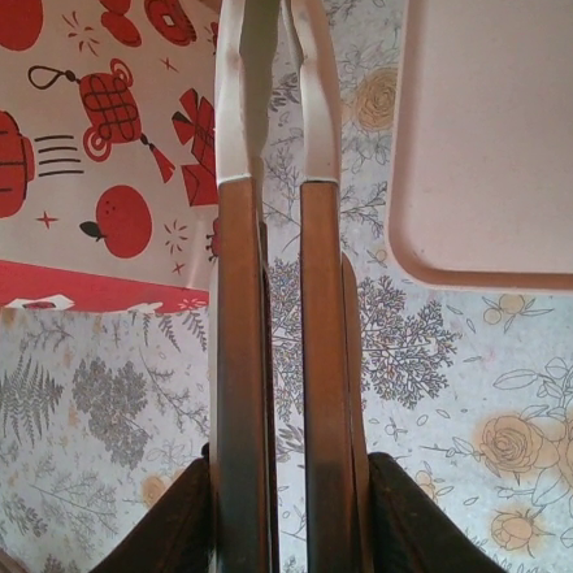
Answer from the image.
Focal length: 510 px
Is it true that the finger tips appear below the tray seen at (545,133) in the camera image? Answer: Yes.
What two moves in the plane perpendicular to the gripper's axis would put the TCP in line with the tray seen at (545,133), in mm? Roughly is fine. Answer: Aligning the claw with the tray seen at (545,133) in the gripper frame takes 122mm to the right and 40mm up.
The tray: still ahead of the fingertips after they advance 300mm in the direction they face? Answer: no
